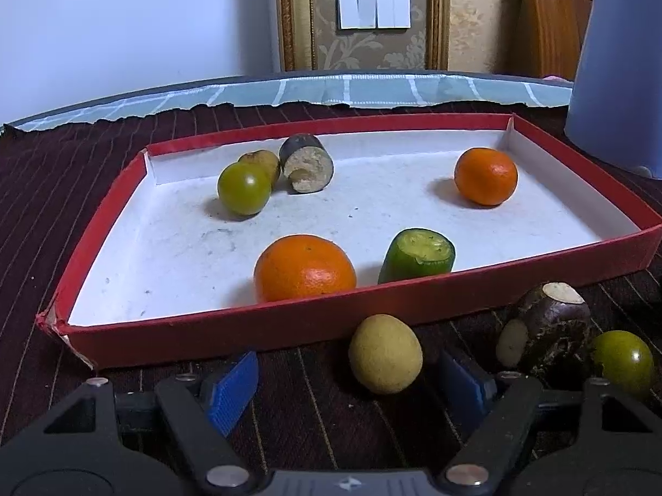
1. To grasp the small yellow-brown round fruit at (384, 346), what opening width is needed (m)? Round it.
0.03 m wide.
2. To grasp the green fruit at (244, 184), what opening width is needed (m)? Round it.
0.03 m wide.
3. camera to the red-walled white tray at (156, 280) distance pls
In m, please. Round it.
I'd estimate 0.20 m.
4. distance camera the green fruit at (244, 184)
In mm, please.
Roughly 236 mm from the viewpoint.
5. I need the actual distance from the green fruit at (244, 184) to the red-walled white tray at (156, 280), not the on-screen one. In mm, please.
Around 77 mm.
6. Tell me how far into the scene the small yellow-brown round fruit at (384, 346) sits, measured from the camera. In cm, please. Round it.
Approximately 14 cm.
